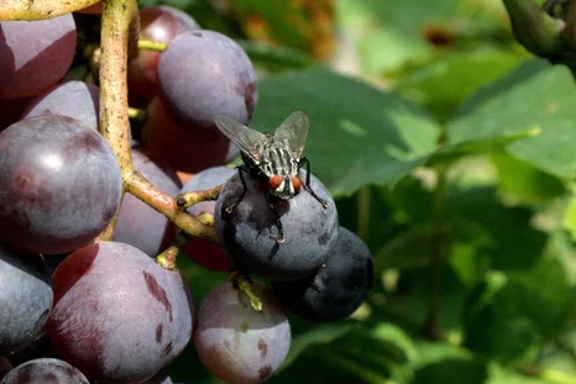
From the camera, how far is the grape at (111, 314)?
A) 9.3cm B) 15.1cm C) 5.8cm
B) 15.1cm
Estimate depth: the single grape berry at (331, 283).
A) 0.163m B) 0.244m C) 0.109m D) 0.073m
A) 0.163m
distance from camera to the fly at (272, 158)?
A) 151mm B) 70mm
A) 151mm
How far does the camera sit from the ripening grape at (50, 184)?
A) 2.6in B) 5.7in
B) 5.7in
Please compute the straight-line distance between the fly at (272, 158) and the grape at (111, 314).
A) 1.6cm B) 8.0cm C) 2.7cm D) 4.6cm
C) 2.7cm
